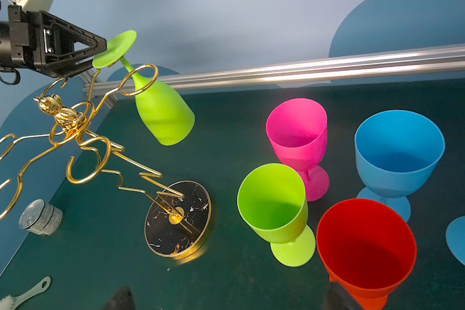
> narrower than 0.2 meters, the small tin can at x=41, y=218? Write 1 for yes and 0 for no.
1
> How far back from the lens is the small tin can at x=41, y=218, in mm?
629 millimeters
